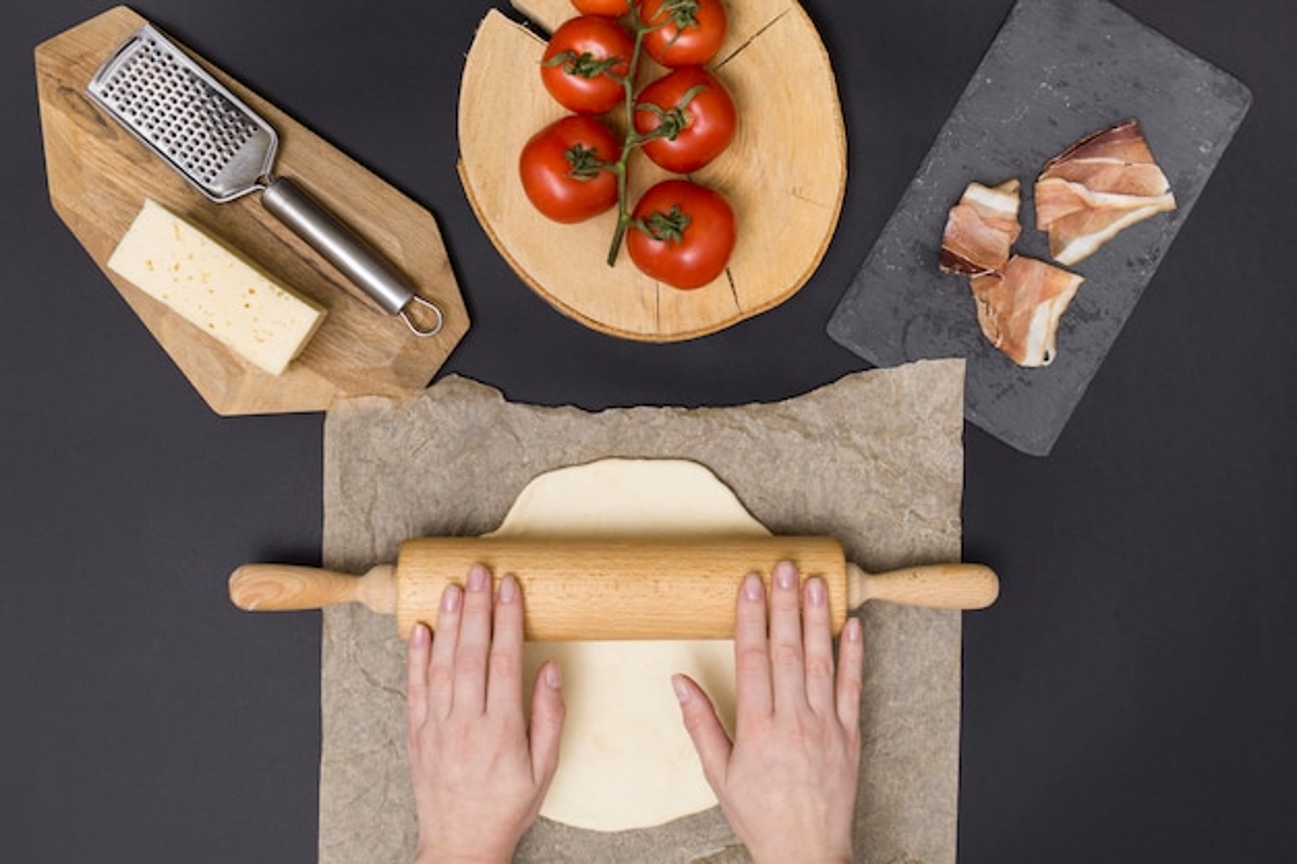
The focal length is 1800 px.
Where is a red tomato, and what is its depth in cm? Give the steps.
Position in the image: (682, 235)
Edges: (647, 191), (715, 276)
Size in the image = sqrt((715 - 647)**2 + (276 - 191)**2) = 109 px
Actual size ~ 6.3 cm
Distance from the camera = focal length * actual size / size in the image = 1800 * 6.3 / 109 = 104.0 cm
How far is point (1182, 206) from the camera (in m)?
1.129
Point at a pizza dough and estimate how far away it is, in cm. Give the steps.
Position in the image: (630, 676)
Edges: (626, 829), (630, 461)
Size in the image = sqrt((630 - 626)**2 + (829 - 461)**2) = 368 px
Actual size ~ 22.4 cm
Distance from the camera = focal length * actual size / size in the image = 1800 * 22.4 / 368 = 109.6 cm
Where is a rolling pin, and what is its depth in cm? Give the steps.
Position in the image: (610, 581)
Edges: (231, 587), (995, 581)
Size in the image = sqrt((995 - 231)**2 + (587 - 581)**2) = 764 px
Actual size ~ 44.6 cm
Distance from the camera = focal length * actual size / size in the image = 1800 * 44.6 / 764 = 105.1 cm
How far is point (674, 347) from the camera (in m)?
1.113
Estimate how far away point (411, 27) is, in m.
1.112
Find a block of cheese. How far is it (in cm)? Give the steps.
Position in the image: (214, 289)
Edges: (127, 231), (303, 347)
Size in the image = sqrt((303 - 127)**2 + (347 - 231)**2) = 211 px
Actual size ~ 12.4 cm
Distance from the camera = focal length * actual size / size in the image = 1800 * 12.4 / 211 = 105.8 cm
